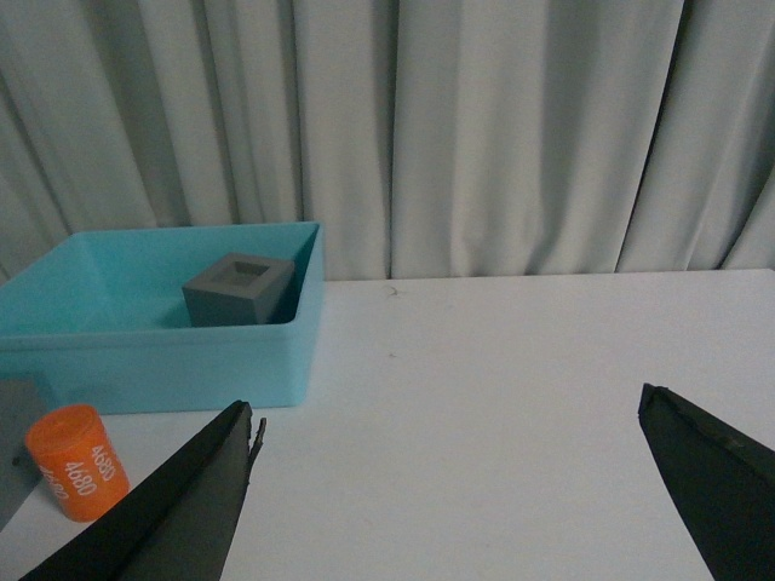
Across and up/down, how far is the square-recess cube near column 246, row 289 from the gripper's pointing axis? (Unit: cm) 15.7 cm to the left; 17.5 cm down
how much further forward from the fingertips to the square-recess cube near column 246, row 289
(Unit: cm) ~36.1 cm
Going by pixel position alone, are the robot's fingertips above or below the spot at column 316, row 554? above
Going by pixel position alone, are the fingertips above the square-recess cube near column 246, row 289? no
